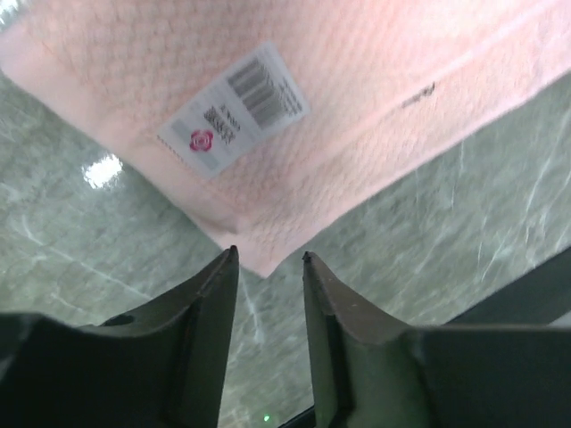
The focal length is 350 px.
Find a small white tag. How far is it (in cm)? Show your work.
Location: (254, 100)
Edge pixels: (176, 152), (290, 75)
Size in the image = √((290 - 176)² + (152 - 75)²) = 138 px
Physical size ≈ 5.3 cm
Distance from the camera = focal length × physical size / size in the image = 350 × 5.3 / 138 = 13.4 cm
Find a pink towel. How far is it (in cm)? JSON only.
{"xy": [397, 78], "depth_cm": 14.9}
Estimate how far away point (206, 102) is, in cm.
12.9
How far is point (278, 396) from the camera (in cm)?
27.2
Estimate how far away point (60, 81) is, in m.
0.11
